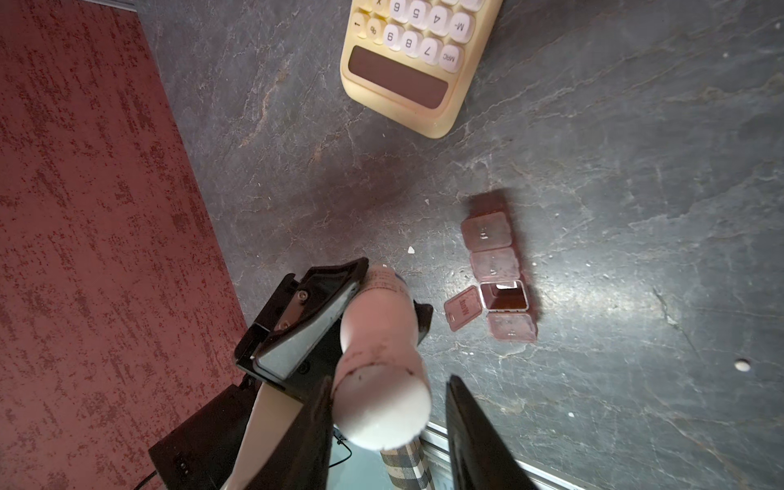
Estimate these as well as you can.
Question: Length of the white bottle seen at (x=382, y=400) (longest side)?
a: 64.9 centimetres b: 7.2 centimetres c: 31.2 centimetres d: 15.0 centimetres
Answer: b

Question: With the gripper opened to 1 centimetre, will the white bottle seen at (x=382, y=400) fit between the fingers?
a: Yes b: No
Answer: b

